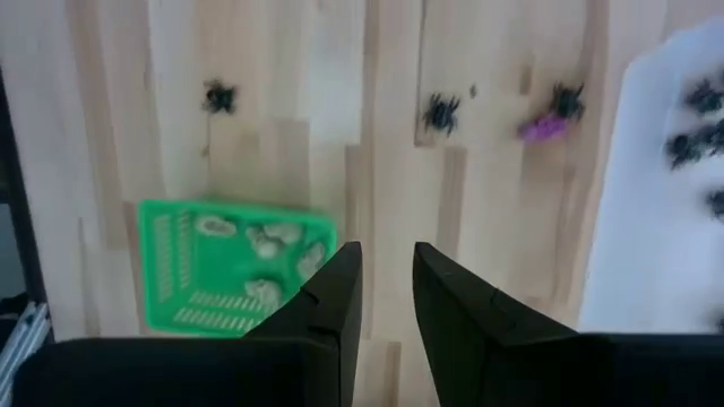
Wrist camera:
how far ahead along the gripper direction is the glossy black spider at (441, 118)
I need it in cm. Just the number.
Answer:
20.0
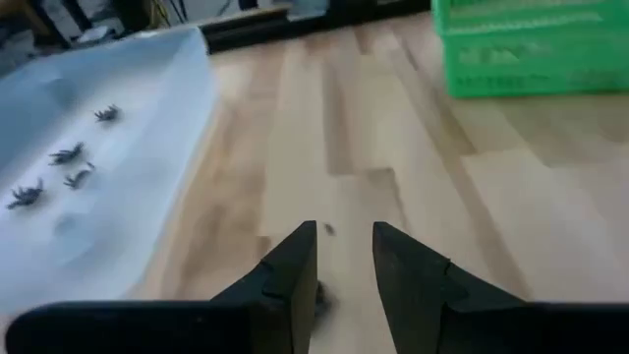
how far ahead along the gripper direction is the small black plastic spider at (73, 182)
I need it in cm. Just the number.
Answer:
14.4
